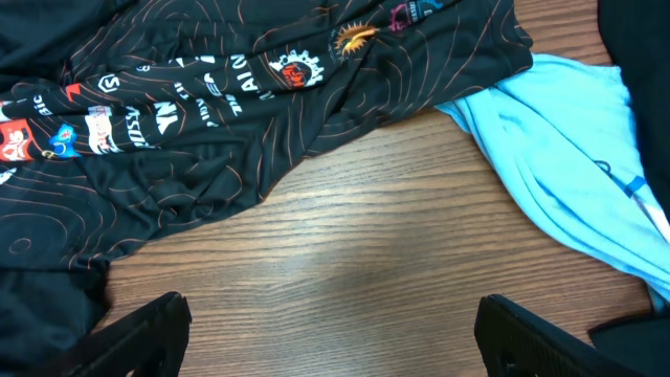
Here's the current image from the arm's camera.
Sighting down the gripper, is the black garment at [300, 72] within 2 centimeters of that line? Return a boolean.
False
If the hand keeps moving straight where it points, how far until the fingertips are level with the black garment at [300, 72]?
22.6 centimeters.
